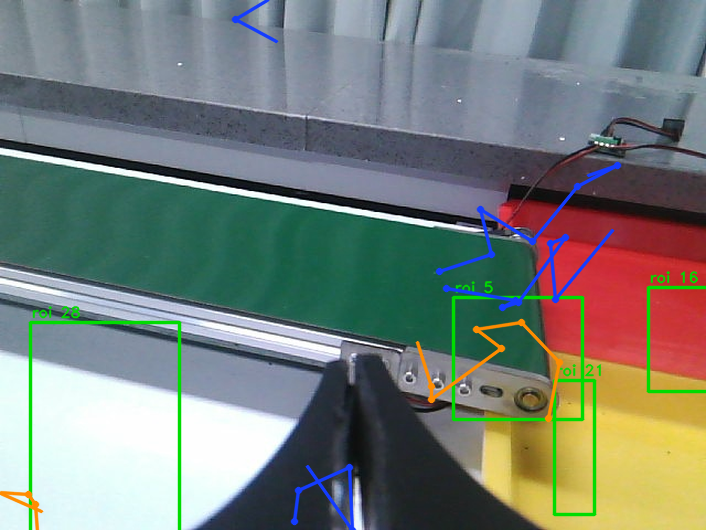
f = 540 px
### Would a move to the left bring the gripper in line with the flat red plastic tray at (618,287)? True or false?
False

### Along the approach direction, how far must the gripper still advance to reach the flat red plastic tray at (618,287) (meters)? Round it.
Approx. 0.36 meters

